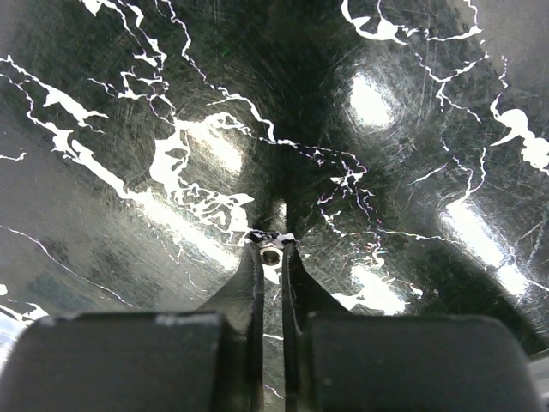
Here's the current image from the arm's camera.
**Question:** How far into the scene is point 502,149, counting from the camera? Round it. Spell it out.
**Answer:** Twelve centimetres

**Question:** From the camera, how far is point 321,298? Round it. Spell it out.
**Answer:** Nine centimetres

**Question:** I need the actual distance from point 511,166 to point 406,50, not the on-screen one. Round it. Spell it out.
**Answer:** Six centimetres

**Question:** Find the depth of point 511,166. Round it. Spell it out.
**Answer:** Twelve centimetres

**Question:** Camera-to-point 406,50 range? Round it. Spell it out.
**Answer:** Ten centimetres

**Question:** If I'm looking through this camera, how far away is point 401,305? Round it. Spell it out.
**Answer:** Seventeen centimetres

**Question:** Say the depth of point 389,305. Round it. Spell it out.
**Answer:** Seventeen centimetres

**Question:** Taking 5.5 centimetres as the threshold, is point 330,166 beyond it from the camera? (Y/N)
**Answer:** Y

